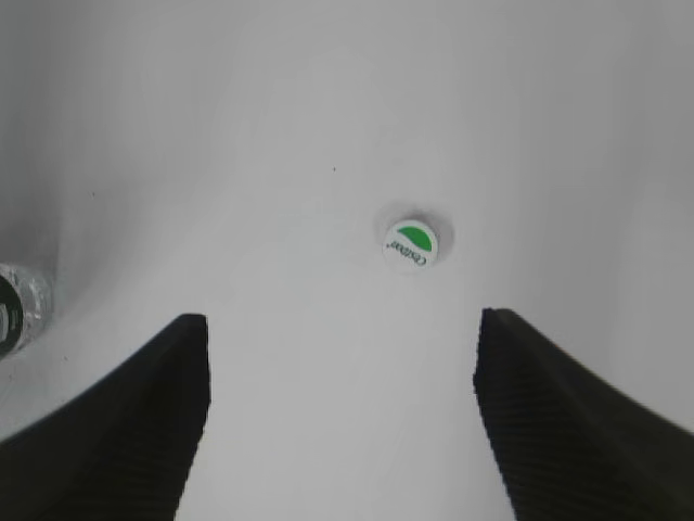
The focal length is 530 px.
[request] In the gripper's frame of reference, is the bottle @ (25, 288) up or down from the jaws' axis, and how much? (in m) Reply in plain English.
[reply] You'd move 0.088 m down.
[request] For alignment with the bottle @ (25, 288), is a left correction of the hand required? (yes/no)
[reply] Yes
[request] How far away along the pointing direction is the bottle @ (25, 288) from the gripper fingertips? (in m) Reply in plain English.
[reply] About 0.190 m along the axis.
